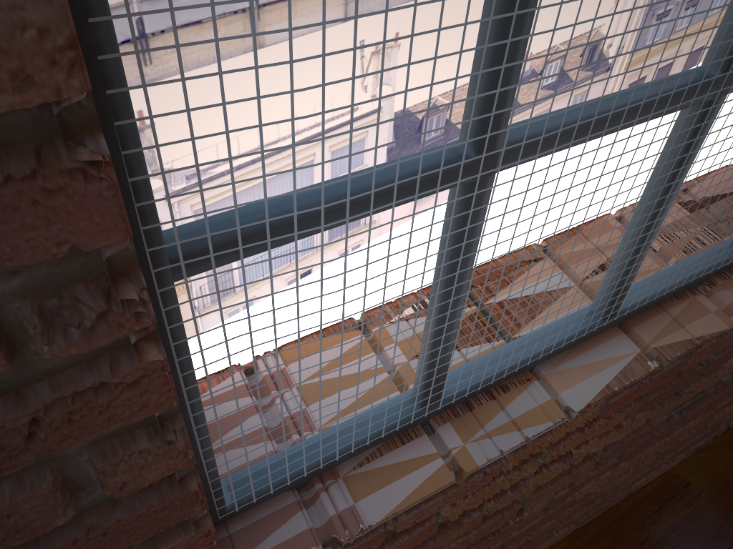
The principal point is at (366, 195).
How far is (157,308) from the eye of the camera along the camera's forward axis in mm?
438

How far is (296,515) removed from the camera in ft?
2.31

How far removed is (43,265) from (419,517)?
0.64 m

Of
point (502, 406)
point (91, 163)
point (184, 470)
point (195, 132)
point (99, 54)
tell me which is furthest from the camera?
point (195, 132)

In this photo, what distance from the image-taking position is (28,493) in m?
0.37

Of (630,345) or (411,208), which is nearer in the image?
(630,345)

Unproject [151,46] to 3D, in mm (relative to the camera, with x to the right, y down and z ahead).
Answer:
(-1388, -965, 4065)

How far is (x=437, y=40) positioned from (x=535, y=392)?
0.61 m

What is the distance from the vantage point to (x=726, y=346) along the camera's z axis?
1.00 m

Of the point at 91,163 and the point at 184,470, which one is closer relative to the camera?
the point at 91,163

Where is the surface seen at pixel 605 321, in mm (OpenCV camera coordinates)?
(342, 180, 900)

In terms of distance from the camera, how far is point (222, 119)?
15.6ft

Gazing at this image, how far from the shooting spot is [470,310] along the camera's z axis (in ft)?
3.06

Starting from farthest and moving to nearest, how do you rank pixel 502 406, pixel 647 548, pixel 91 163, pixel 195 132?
pixel 195 132 > pixel 647 548 > pixel 502 406 > pixel 91 163

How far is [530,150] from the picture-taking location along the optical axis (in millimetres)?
549

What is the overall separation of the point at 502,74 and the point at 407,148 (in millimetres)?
6074

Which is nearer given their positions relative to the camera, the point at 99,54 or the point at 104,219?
the point at 104,219

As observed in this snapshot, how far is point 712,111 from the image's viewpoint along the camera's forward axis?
2.20 feet

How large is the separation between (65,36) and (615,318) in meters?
0.80

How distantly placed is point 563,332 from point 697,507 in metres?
0.88

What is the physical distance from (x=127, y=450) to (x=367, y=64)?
522cm

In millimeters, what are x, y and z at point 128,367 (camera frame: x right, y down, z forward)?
(-130, 94, 344)

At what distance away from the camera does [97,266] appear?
30cm
